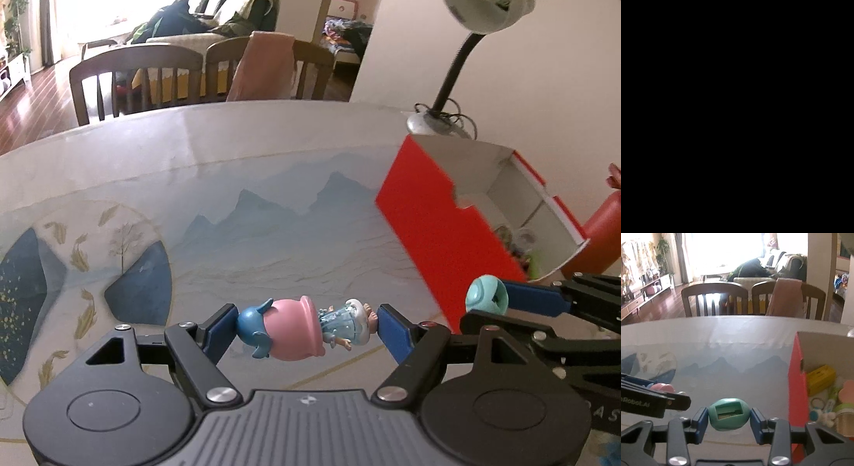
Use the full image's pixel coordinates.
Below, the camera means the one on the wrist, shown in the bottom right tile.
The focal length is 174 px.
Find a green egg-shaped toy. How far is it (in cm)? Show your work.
Pixel: (728, 413)
Opposite edges: (727, 398), (731, 430)
Size in the image = sqrt((731 - 727)^2 + (430 - 398)^2) = 32 px
Actual size ≈ 2.5 cm
Depth = focal length * actual size / size in the image = 174 * 2.5 / 32 = 13.6 cm
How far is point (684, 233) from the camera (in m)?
3.40
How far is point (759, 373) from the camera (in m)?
0.38
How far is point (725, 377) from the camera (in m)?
0.38
